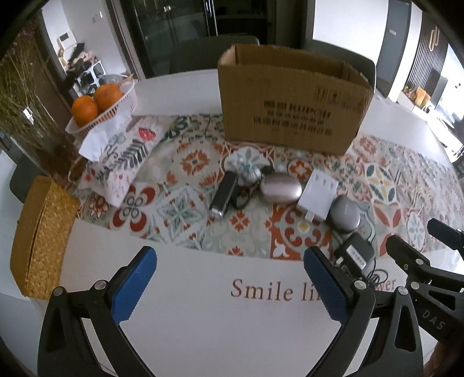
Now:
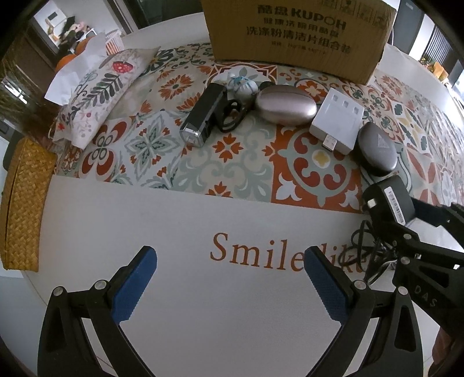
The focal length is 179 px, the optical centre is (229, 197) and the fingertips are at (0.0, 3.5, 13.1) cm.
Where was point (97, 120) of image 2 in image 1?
[128, 183]
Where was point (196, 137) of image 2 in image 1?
[220, 215]
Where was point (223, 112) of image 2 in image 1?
[237, 195]
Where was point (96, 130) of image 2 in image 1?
[127, 190]
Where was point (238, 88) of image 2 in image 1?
[247, 176]
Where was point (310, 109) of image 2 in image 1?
[297, 191]
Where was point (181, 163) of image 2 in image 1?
[207, 231]
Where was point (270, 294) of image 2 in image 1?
[271, 316]
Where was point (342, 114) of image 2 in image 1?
[320, 191]
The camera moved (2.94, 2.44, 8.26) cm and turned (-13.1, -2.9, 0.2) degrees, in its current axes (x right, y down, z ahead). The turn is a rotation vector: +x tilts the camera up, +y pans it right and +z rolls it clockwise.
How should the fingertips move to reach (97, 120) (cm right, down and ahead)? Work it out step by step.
In image 1: (128, 183)
Lens distortion: too large to triangulate
Depth by eye ~ 18.8 cm
Right of the camera ~ -19.2 cm
Down from the camera ~ -11.1 cm
Offset = (right, down, depth) - fingertips = (-19.2, -11.1, 18.8) - (0.0, 3.5, 13.1) = (-19.2, -14.6, 5.7) cm
Is that point where the fingertips would close? no
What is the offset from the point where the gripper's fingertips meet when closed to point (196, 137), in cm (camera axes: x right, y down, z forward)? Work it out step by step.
In image 1: (220, 215)
Lens distortion: too large to triangulate
Depth by eye ~ 15.4 cm
Right of the camera ~ -3.0 cm
Down from the camera ~ -5.5 cm
Offset = (right, down, depth) - fingertips = (-3.0, -5.5, 15.4) - (0.0, 3.5, 13.1) = (-3.0, -9.0, 2.3) cm
Is that point where the fingertips would close? no
